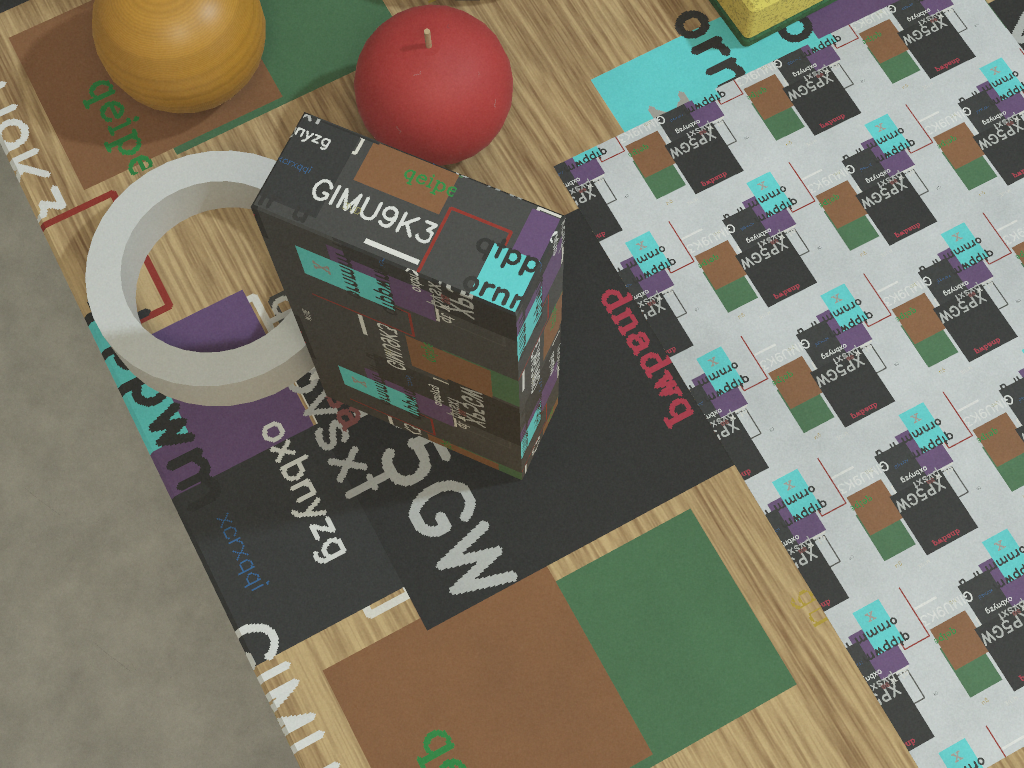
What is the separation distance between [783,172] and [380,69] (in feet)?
0.584

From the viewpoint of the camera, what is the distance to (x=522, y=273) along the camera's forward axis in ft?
1.426

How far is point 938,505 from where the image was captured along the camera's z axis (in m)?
0.585

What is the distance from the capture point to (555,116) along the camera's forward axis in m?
0.647

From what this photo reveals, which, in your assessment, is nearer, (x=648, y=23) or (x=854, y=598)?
(x=854, y=598)

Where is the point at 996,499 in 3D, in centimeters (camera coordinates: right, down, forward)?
(19.1, 4.6, 58.5)

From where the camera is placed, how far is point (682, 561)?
1.900ft

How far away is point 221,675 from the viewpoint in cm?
151.0

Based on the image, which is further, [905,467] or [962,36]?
[962,36]

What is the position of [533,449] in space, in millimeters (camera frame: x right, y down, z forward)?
(9, 26, 586)

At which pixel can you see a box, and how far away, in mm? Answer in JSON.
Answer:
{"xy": [419, 291], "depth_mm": 447}

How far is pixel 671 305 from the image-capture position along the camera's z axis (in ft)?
2.020

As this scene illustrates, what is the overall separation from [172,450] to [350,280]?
169 mm

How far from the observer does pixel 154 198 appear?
61.0 cm

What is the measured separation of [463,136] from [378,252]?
175 millimetres

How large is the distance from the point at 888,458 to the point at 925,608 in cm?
6.1

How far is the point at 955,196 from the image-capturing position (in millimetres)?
631
